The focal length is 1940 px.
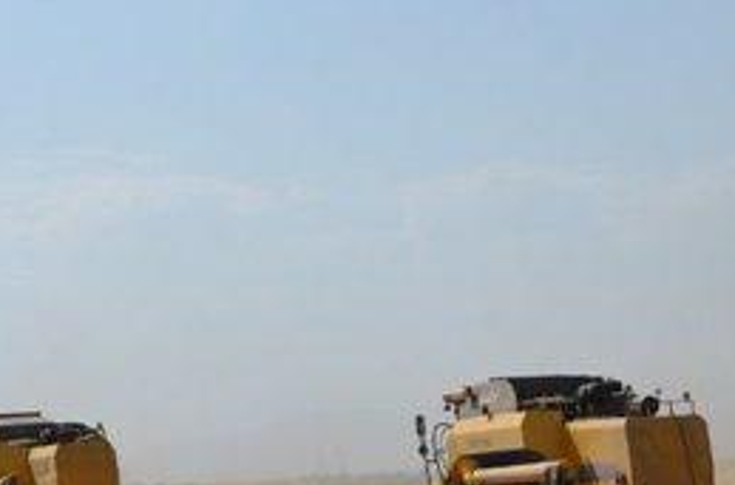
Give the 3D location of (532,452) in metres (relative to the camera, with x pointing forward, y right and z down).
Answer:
(27.66, 2.31, 2.96)

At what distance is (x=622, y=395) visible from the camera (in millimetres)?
28150

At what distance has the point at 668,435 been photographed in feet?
86.9

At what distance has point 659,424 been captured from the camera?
26.6 m

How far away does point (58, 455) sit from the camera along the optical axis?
3426cm

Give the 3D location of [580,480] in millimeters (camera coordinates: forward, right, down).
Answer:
(26813, 2888, 3254)

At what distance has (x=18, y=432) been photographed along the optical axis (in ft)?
118

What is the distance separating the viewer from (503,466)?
27.8 metres

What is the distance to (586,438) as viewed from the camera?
1063 inches

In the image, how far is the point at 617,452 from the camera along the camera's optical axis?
2634cm

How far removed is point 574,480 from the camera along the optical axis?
26886mm

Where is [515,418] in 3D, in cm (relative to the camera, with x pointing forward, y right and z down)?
(2787, 209, 250)
